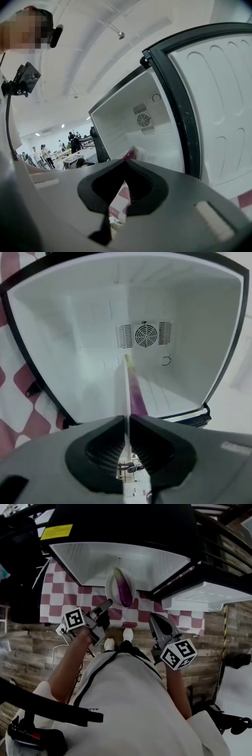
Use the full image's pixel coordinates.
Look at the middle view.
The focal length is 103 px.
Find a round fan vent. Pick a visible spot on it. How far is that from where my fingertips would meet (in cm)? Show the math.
Where the fingertips would meet: pixel (129, 414), depth ≈ 11.0 cm
Round fan vent: pixel (146, 335), depth ≈ 38.0 cm
Ahead = object depth - fingertip depth = 38.0 - 11.0 = 27.0 cm
Right of the fingertips ≈ 8.2 cm
Down from the fingertips ≈ -17.1 cm
Total distance = √(ahead² + right² + down²) = √(27.0² + 8.2² + (-17.1)²) = 33.0 cm
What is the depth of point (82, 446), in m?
0.05
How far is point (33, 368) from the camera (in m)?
0.19
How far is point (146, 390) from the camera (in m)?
0.40
